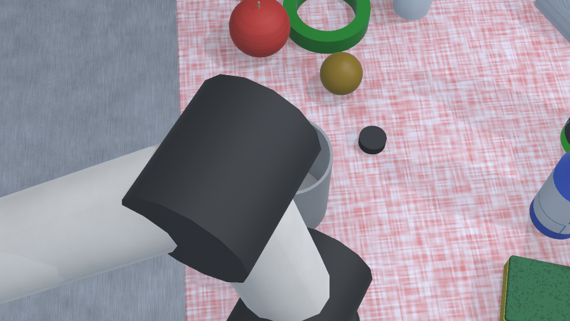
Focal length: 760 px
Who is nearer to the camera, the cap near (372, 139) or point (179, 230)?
Point (179, 230).

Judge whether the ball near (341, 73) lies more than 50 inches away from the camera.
No.

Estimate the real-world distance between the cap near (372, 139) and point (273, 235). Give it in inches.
14.2 inches.

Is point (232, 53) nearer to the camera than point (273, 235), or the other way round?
Point (273, 235).

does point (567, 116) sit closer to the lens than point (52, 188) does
No.

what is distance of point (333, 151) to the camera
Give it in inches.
33.9 inches.

